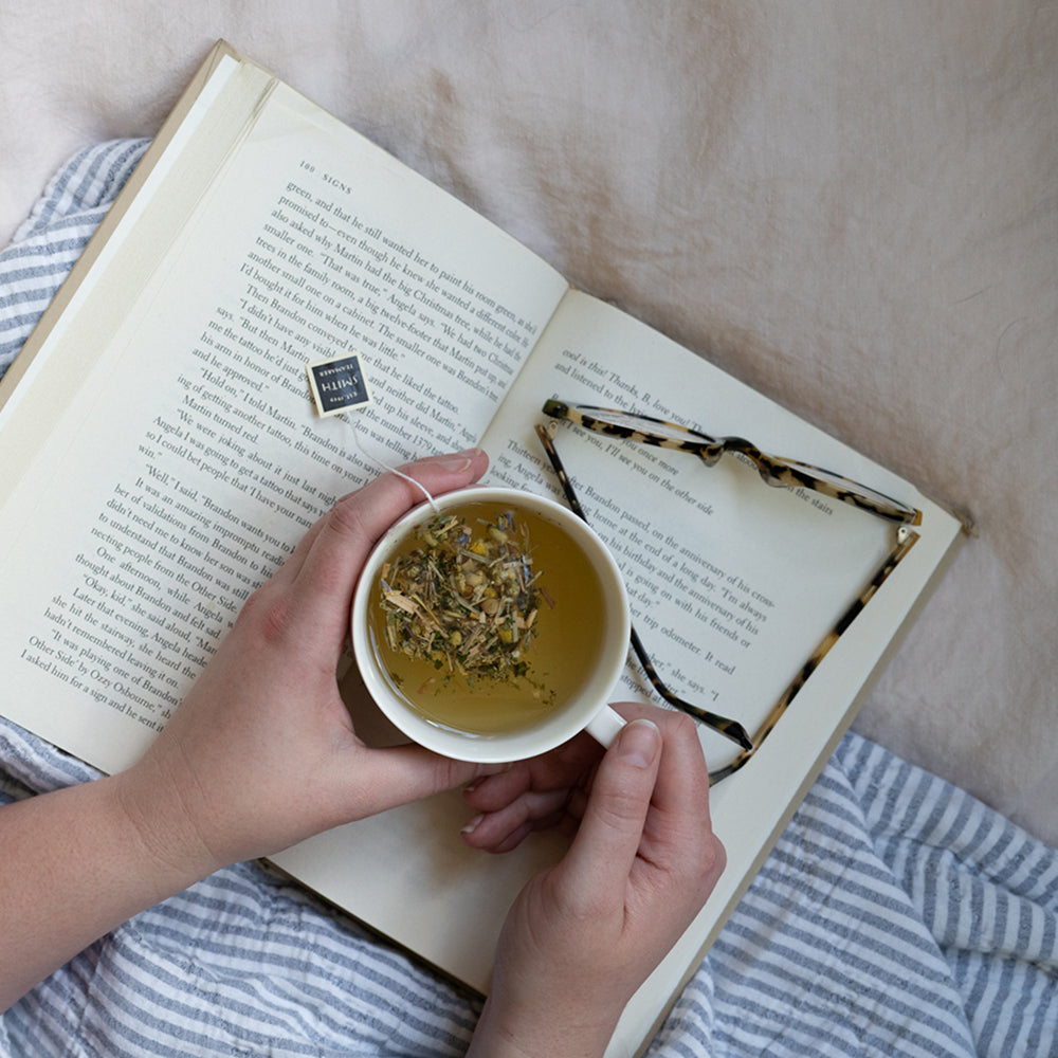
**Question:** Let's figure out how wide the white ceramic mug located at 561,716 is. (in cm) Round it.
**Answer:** 9 centimeters

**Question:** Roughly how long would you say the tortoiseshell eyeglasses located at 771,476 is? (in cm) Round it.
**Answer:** 13 centimeters

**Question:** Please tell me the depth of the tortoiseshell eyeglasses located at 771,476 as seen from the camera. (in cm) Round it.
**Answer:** 53 centimeters

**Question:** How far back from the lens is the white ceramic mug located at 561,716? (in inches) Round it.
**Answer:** 19 inches

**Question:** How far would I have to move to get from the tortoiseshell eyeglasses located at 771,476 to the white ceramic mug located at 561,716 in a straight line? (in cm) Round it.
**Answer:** 12 centimeters

